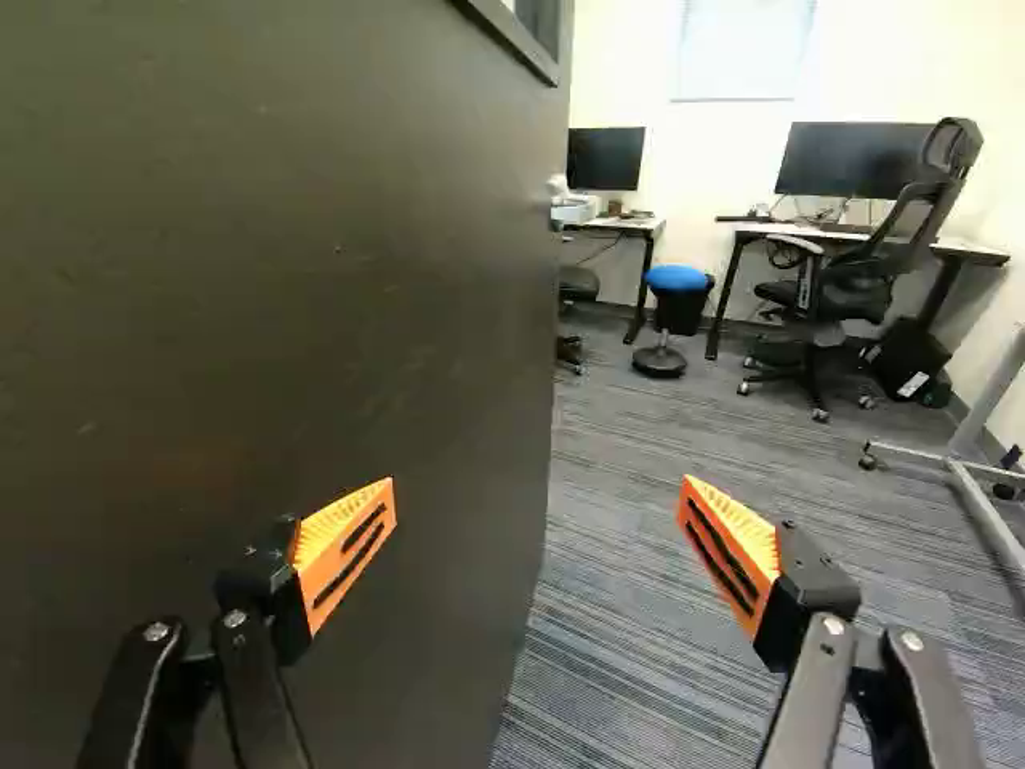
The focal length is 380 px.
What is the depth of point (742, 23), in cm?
202.3
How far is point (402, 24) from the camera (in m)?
0.18
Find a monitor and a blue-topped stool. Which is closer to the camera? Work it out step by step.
Monitor: pixel (602, 161), depth ≈ 255.3 cm
Blue-topped stool: pixel (681, 289), depth ≈ 195.8 cm
Depths: 195.8 < 255.3
Answer: blue-topped stool
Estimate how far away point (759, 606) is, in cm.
11.9
